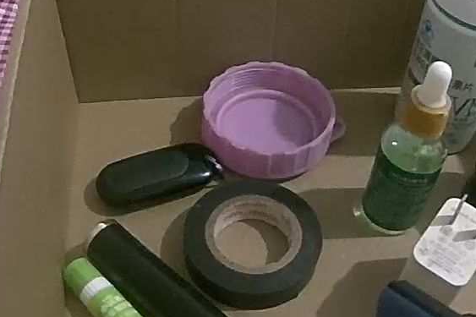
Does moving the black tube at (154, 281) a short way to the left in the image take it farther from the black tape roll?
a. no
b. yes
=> b
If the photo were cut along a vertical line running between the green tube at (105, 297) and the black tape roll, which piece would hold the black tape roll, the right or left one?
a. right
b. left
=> a
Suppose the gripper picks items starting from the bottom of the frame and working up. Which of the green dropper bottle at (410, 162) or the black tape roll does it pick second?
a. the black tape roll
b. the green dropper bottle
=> b
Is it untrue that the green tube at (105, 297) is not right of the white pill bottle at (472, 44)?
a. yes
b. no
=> b
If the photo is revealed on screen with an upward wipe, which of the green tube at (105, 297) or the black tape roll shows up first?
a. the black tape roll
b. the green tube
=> b
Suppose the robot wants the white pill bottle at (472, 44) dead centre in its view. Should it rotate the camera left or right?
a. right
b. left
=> a
